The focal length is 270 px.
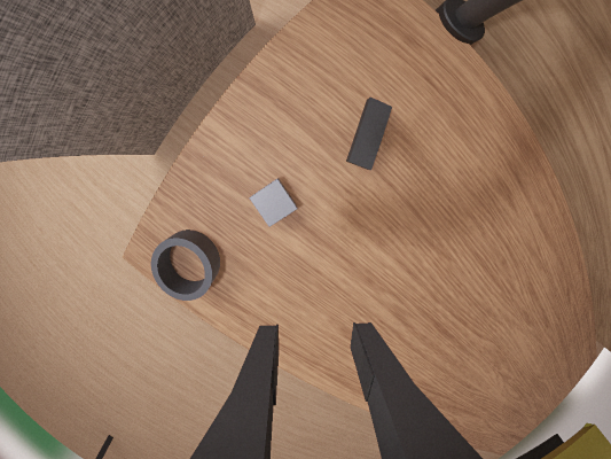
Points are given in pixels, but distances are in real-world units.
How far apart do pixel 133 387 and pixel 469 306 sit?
191.6cm

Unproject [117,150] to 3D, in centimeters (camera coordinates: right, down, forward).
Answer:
(-61.1, -26.6, 69.6)

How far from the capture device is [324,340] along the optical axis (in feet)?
1.458

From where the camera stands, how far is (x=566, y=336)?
528mm

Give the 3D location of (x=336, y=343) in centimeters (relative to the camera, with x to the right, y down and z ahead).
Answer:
(5.8, 20.4, 44.8)

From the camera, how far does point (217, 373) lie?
126.7 centimetres

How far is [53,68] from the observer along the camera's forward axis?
27.1 centimetres

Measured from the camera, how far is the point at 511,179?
392 mm

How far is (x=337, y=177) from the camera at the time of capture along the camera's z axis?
377 millimetres

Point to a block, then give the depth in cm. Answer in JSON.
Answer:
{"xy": [273, 202], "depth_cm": 34.9}

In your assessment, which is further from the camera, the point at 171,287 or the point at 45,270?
the point at 45,270

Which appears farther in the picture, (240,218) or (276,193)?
(240,218)

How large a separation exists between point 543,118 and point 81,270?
1.923 meters

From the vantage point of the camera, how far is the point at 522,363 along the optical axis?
52.3 centimetres

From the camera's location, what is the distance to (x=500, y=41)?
320 millimetres

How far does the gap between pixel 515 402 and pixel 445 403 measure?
1.294 feet

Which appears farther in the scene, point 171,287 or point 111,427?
point 111,427

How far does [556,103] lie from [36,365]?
3362 mm
